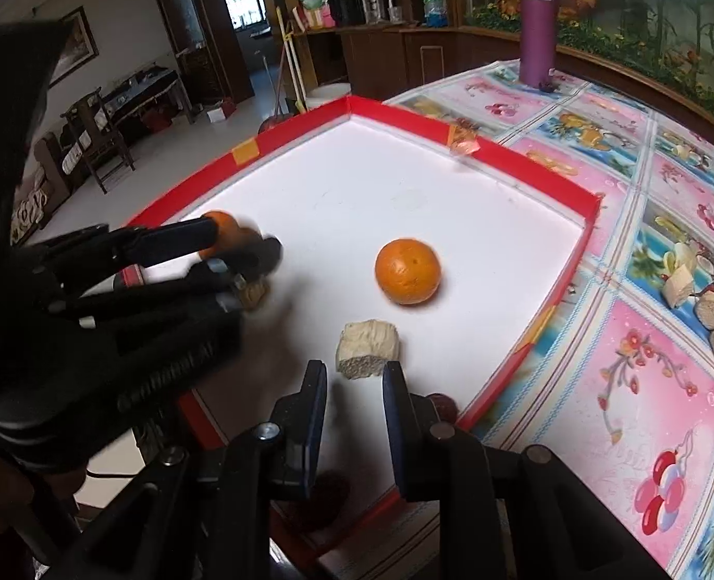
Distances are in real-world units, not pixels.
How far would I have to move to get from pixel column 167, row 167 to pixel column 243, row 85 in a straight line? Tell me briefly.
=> 1.46m
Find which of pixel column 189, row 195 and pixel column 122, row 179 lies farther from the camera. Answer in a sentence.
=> Pixel column 122, row 179 is the farther one.
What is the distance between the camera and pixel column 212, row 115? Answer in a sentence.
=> It's roughly 2.65m from the lens.
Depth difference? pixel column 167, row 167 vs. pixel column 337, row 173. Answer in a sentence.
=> The gap is 1.94m.
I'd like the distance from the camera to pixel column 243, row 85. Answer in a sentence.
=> It's 2.87m away.
